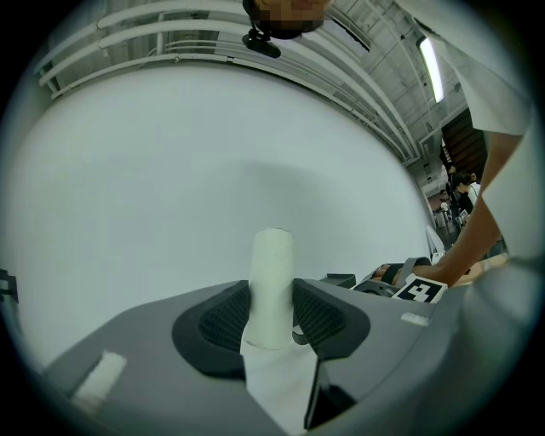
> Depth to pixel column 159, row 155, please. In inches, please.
Pixel column 159, row 155 lies at roughly 9.2 in from the camera.
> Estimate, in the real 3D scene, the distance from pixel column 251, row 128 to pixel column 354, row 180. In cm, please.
Pixel column 354, row 180 lies at a distance from pixel column 251, row 128 of about 48.2 cm.
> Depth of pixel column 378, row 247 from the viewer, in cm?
In camera coordinates, pixel column 378, row 247 has a depth of 44.0 cm.
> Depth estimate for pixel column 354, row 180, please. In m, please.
From where the picture was taken, pixel column 354, row 180 is about 0.515 m away.
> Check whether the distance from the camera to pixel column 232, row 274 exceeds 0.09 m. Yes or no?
Yes
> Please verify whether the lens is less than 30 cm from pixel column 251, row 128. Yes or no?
No
